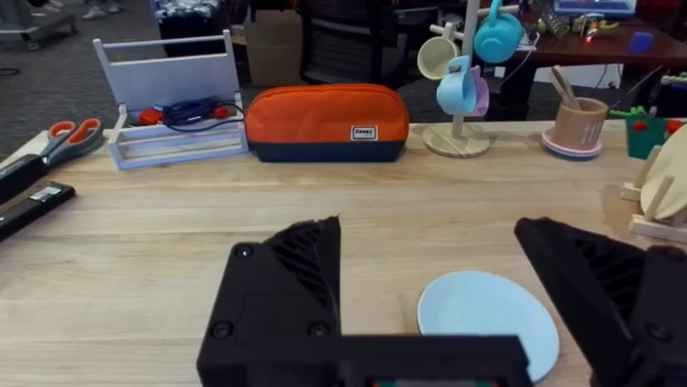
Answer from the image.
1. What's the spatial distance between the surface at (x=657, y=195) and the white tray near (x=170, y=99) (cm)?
66.3 centimetres
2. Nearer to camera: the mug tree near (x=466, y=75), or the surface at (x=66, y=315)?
Going with the surface at (x=66, y=315).
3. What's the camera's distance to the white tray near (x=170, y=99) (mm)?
626 millimetres from the camera.
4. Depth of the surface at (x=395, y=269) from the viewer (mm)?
That's 396 millimetres.
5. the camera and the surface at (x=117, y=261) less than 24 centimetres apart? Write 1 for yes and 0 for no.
0
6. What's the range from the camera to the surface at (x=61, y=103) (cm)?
310.8 centimetres.
